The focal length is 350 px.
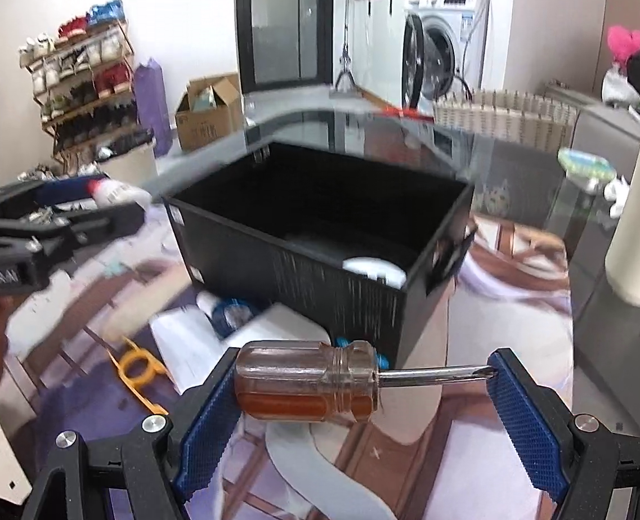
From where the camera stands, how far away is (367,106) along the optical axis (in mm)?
2321

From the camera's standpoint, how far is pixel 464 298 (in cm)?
22.9

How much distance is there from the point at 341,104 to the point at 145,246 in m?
2.403

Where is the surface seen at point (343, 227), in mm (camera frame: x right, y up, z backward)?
(20, 27, -291)

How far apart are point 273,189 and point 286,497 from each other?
0.808 feet

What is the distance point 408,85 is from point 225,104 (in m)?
0.943

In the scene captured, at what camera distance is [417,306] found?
0.165 meters

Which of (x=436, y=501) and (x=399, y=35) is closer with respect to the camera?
(x=436, y=501)

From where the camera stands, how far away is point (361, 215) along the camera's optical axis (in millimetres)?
273

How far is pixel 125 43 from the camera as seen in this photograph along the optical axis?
1.469 metres

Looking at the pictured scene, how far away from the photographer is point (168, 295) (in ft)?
0.829

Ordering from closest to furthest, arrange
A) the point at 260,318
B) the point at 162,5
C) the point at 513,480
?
the point at 513,480
the point at 260,318
the point at 162,5

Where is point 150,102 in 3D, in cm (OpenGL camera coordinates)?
(-98.6, 87.2, -163.0)

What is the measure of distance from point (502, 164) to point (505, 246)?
0.208 meters

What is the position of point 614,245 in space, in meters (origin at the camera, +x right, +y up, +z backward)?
(0.249, 0.014, -0.216)

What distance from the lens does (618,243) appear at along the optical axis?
20.9cm

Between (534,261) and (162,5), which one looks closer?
(534,261)

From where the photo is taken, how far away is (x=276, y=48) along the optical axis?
94.39 inches

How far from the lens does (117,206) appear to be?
15.6 cm

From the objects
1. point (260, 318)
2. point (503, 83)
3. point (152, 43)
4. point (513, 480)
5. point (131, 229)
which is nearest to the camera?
point (513, 480)

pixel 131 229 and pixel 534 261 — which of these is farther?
pixel 534 261

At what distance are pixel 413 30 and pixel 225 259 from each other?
4.893 ft

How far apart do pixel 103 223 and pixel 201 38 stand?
2152 mm
